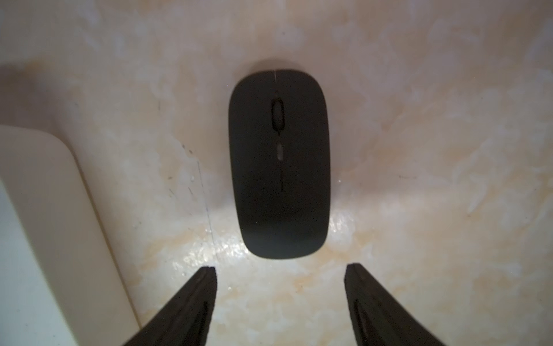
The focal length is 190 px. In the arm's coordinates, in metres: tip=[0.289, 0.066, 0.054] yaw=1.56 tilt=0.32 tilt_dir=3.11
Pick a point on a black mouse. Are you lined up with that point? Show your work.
Black mouse: pixel (279, 167)
Going straight down, the gripper lands at: (278, 250)
Offset right in the picture ~ 0.000 m
Offset up in the picture ~ 0.050 m
Picture right, in the arm's axes = (cos(yaw), sin(yaw)) = (cos(1.56), sin(1.56)) = (0.011, 1.000)
Picture up, in the arm's axes = (-sin(yaw), cos(yaw)) = (-1.000, 0.011)
Move = offset right * picture right + offset up * picture up = 0.000 * (0.011, 1.000) + 0.050 * (-1.000, 0.011) = (-0.050, 0.001) m
New position = tip + move = (0.289, 0.066) + (-0.050, 0.001) = (0.239, 0.067) m
Distance to move = sqrt((-0.050)**2 + 0.001**2) = 0.050 m
Lined up (within 0.02 m)? 0.050 >= 0.02, so no
